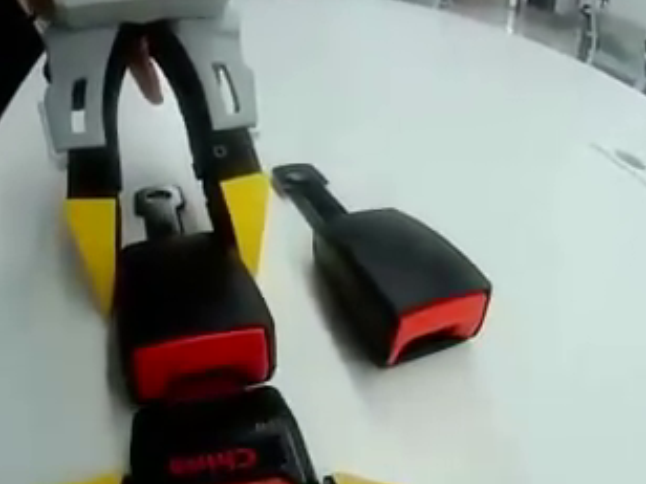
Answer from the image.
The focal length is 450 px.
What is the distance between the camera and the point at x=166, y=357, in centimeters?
~12.9 centimeters
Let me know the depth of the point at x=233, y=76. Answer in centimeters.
~19.5 centimeters
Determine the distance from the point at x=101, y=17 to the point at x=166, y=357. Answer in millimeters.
~143 millimeters
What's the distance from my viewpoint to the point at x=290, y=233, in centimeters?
~23.4 centimeters
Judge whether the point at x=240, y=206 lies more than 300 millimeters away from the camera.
No
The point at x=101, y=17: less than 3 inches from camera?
No
